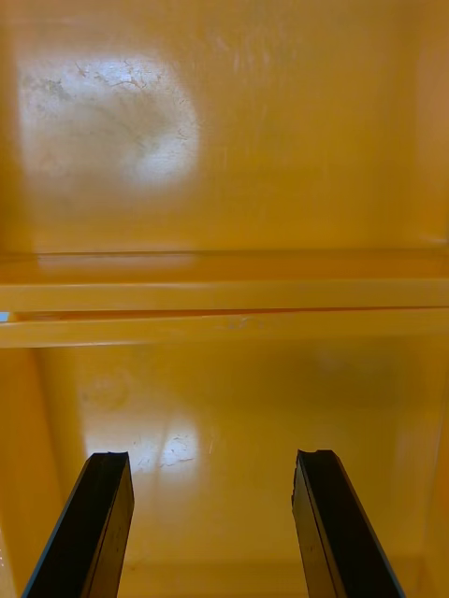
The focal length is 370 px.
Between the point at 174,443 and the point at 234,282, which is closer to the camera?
the point at 234,282

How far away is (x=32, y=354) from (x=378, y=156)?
0.268 m

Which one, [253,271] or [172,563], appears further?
[172,563]

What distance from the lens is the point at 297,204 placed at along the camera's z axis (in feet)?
0.776

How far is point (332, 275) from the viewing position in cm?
19.2

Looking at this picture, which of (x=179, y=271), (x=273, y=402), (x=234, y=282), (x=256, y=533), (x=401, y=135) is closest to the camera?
(x=234, y=282)

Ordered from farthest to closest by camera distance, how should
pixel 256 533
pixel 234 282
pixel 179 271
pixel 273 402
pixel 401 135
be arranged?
pixel 256 533 > pixel 273 402 > pixel 401 135 > pixel 179 271 > pixel 234 282

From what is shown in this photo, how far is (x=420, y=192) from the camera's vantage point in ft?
0.770

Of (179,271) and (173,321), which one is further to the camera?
(179,271)

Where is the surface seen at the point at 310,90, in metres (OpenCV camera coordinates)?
(0.057, -0.120, 0.219)

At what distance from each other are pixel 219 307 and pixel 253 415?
0.413 ft

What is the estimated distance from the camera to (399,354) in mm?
264

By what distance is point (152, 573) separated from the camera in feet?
1.034

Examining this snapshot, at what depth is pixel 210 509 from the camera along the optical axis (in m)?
0.297

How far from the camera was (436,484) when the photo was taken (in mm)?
293

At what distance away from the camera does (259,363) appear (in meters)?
0.265

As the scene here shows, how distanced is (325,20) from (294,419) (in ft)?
0.860

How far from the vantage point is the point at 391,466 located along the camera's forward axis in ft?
0.946

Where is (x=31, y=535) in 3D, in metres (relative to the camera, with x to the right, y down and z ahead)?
(-0.133, 0.177, 0.261)

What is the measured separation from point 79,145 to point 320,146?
0.492 feet

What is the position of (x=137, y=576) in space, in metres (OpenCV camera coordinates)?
(-0.068, 0.250, 0.316)

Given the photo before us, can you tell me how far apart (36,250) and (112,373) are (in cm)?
10.0

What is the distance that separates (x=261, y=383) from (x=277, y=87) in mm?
197
